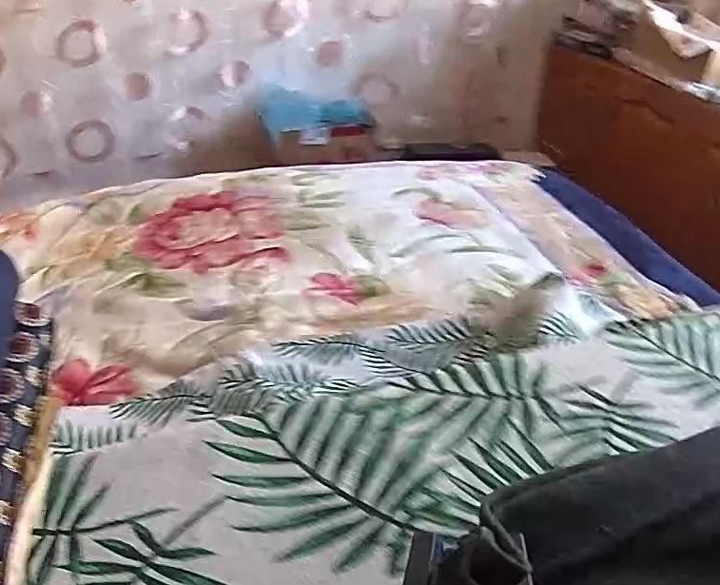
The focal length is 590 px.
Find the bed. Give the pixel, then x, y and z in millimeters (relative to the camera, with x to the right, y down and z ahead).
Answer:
[312,438], at (-20, 59, 237)

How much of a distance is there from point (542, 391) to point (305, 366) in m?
0.421

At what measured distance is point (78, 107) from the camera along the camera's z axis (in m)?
1.636

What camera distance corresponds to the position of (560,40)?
6.431 ft

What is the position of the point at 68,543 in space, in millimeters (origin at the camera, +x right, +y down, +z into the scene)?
(-115, 86, 189)

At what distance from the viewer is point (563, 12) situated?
1933 mm

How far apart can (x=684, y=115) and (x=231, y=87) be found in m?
1.355

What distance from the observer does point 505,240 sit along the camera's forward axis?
102.3cm

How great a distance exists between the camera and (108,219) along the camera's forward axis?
41.59 inches

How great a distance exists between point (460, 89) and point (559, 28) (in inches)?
18.07

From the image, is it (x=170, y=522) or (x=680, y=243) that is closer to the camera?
(x=170, y=522)

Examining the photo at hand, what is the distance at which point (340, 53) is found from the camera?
182.5cm

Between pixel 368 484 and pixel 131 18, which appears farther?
pixel 131 18

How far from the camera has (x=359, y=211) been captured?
1096 millimetres

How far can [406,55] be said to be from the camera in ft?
6.180

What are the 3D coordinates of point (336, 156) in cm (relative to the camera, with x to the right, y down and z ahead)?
(-7.9, -40.5, 172.5)

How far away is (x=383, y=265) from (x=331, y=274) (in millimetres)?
86

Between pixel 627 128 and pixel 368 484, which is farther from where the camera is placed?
pixel 627 128
